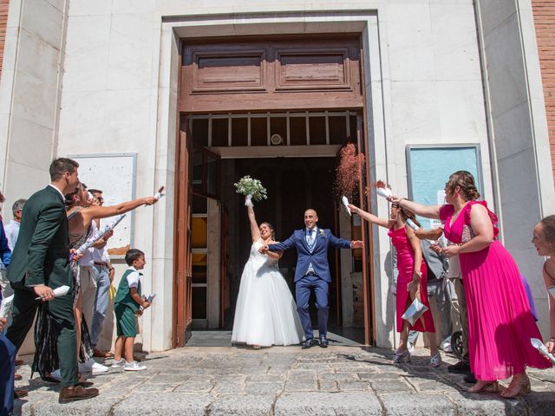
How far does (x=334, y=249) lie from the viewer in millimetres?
8836

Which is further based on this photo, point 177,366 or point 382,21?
point 382,21

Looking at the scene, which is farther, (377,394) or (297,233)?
(297,233)

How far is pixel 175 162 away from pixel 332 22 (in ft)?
10.2

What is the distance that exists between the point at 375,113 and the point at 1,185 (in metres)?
5.08

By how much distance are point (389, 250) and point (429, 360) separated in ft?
4.71

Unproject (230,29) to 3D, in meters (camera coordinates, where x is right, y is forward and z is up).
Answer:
(-0.71, 6.32, 2.69)

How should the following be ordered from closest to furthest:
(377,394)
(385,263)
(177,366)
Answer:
(377,394) < (177,366) < (385,263)

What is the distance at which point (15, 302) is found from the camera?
3.50 metres

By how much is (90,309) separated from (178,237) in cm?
162

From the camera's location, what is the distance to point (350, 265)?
826cm

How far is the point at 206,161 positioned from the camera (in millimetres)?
7723

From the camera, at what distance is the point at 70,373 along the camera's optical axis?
3.45m

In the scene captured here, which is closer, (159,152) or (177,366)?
(177,366)

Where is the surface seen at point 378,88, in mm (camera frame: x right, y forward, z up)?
(1440, 5969, 1700)

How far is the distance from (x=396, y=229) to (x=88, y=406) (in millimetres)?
3547

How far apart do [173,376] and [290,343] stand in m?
2.29

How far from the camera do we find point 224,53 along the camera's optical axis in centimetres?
654

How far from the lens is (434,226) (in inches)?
223

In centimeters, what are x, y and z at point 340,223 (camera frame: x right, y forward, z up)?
(126, 839, -30)

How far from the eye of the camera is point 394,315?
552 centimetres

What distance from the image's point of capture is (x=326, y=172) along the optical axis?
15.6 m

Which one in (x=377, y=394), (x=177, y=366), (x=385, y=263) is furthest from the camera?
(x=385, y=263)
